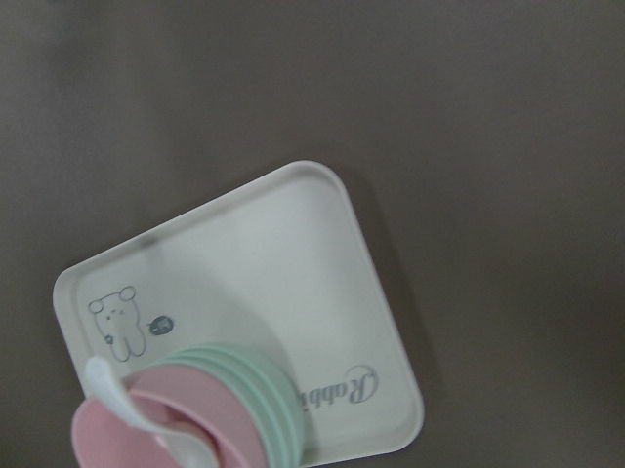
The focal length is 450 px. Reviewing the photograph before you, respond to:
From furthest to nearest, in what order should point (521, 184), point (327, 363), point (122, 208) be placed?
point (122, 208) → point (327, 363) → point (521, 184)

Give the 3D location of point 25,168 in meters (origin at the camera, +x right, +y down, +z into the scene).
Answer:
(-0.279, -0.063, 0.436)

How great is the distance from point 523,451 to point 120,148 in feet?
1.282

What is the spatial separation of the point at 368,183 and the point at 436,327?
111mm

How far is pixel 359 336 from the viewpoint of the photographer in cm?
33.1

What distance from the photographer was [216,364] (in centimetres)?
31.2

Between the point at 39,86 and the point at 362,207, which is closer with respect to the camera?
the point at 362,207

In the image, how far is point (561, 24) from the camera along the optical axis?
273 mm

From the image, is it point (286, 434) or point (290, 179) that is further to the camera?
point (290, 179)

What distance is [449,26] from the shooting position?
0.965ft

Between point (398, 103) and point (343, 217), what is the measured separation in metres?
0.088

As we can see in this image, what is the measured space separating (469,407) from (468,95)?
0.211 meters

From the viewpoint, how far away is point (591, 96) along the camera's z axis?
271 millimetres

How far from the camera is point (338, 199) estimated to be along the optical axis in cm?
32.8

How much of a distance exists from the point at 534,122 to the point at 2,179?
0.479 m

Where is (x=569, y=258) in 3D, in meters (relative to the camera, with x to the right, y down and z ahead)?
(0.160, 0.017, 0.282)

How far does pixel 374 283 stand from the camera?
12.74 inches

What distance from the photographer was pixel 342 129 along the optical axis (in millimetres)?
324

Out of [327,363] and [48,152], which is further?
[48,152]

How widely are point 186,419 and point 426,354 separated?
16.6cm

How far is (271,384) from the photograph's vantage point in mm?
317

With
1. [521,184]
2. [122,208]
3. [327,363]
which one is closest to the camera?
[521,184]

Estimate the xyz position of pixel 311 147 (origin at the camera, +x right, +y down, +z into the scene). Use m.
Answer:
(-0.002, -0.063, 0.333)
